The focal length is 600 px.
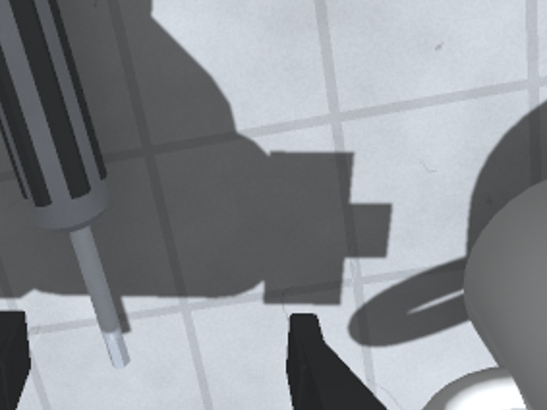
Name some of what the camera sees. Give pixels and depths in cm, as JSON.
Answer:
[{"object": "screwdriver", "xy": [39, 103], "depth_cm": 13.2}]

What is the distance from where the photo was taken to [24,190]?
0.484 ft

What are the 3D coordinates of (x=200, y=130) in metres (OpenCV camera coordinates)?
(-0.020, -0.020, 0.160)

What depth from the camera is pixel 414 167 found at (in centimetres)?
17.2

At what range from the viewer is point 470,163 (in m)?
0.173

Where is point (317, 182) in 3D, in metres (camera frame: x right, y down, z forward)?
(0.012, -0.007, 0.171)

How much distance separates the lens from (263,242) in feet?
0.584

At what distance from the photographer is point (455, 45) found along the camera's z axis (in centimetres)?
15.7

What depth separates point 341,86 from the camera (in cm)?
15.9

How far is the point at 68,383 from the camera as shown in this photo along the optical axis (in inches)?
7.65

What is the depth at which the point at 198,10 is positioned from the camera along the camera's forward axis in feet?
0.478
